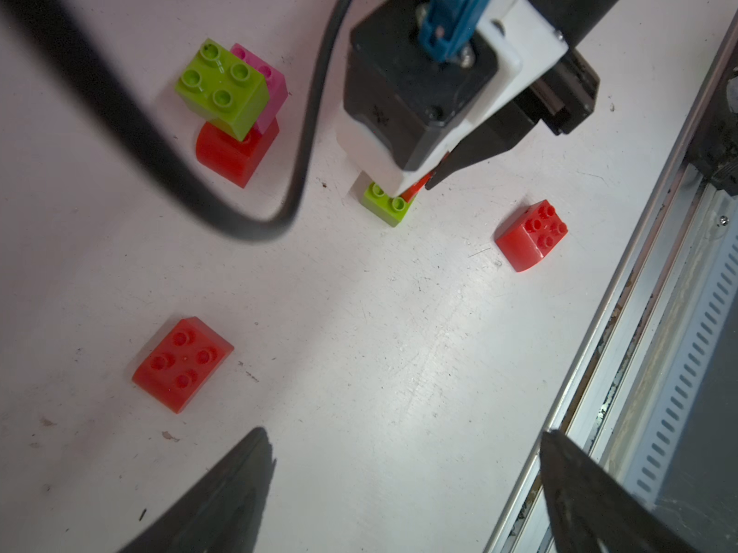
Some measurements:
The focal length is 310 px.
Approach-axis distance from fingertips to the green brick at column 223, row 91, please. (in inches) 4.6 in
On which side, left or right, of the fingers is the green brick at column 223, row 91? left
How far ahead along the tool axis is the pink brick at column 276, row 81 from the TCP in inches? 5.9 in
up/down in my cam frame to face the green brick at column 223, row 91 up
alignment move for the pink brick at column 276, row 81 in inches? 2.9 in to the left / 3.9 in up
